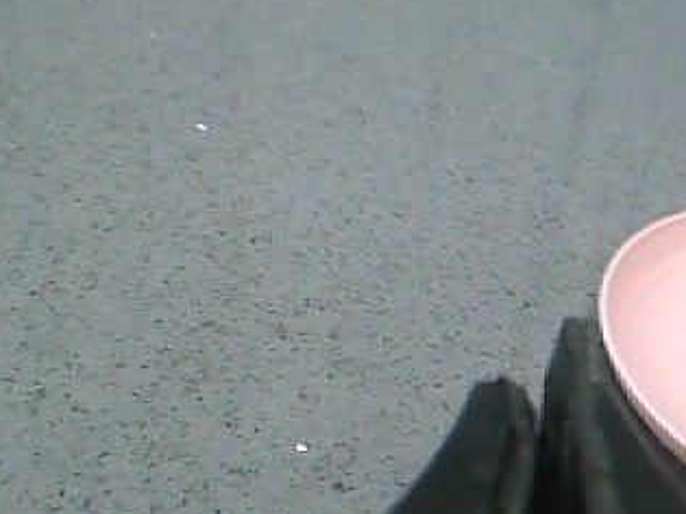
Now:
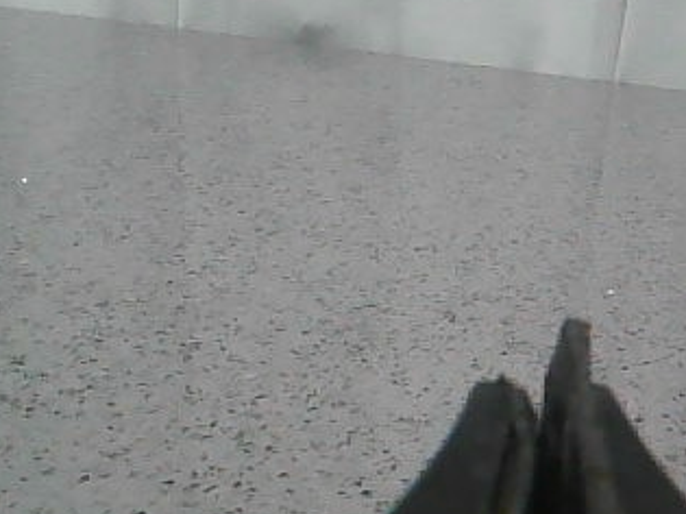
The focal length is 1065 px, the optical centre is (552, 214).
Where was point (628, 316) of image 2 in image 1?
[444, 307]
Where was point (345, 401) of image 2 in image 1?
[177, 443]
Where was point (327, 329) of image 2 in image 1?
[161, 351]
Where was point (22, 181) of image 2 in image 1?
out of view
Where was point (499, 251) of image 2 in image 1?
[330, 226]
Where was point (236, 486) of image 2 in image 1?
out of view
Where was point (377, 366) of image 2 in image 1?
[208, 396]
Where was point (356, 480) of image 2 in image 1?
out of view
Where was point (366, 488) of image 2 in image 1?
out of view
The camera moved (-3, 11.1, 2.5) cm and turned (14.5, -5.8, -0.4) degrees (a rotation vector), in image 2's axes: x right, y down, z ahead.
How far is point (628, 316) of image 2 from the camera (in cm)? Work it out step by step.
Match in image 1: (444, 307)
Lens distortion: small
Without the rotation = (444, 307) rotated by (-14.5, 5.8, 0.4) degrees = (548, 589)
Disparity in y = 589 - 316 = 273 px
Pixels from centre = 589 - 214 = 375 px
Depth = (focal length * move down - pixels from centre * move ahead) / disparity = (1065 * 11.1 - 375 * 2.5) / 273 = (11821.5 - 937.5) / 273 = 10884 / 273 = 39.9 cm
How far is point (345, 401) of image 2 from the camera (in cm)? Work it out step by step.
Match in image 1: (177, 443)
Lens distortion: small
Without the rotation = (177, 443) rotated by (-14.5, 5.8, 0.4) degrees = (264, 733)
Disparity in y = 733 - 401 = 332 px
Pixels from centre = 733 - 214 = 519 px
Depth = (focal length * move down - pixels from centre * move ahead) / disparity = (1065 * 11.1 - 519 * 2.5) / 332 = (11821.5 - 1297.5) / 332 = 10524 / 332 = 31.7 cm
